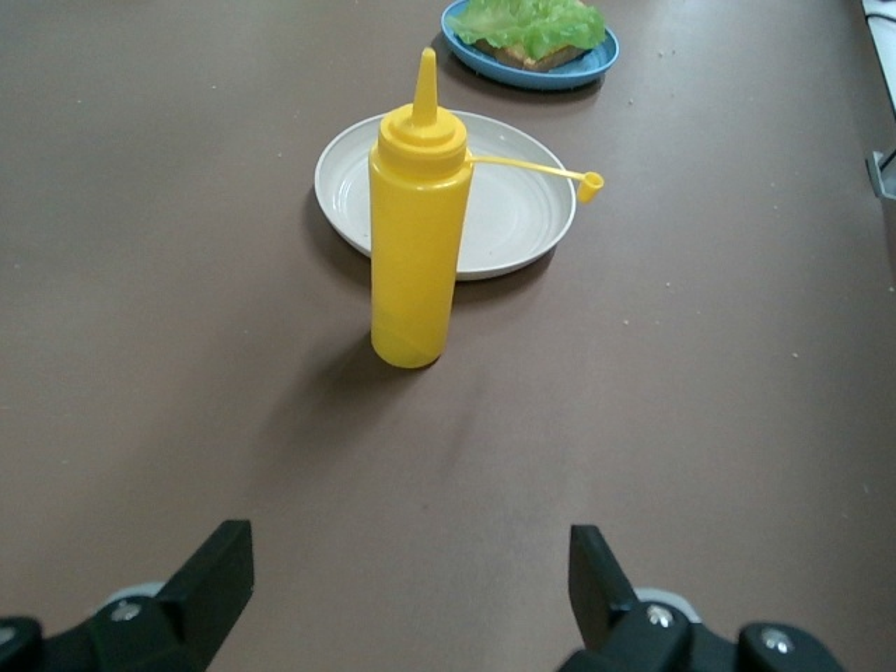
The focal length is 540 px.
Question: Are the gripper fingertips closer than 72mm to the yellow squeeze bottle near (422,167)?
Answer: No

